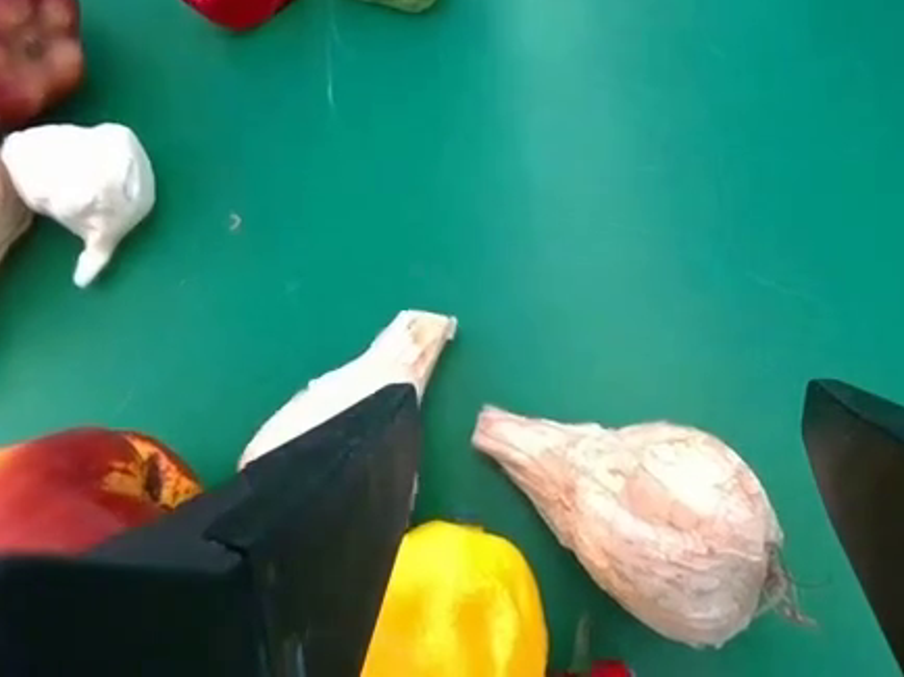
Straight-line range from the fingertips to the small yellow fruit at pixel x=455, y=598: 0.05 m.
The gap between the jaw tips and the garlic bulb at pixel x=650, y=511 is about 0.03 m.
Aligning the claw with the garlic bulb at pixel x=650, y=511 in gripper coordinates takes 0.01 m to the right and 0.03 m down.
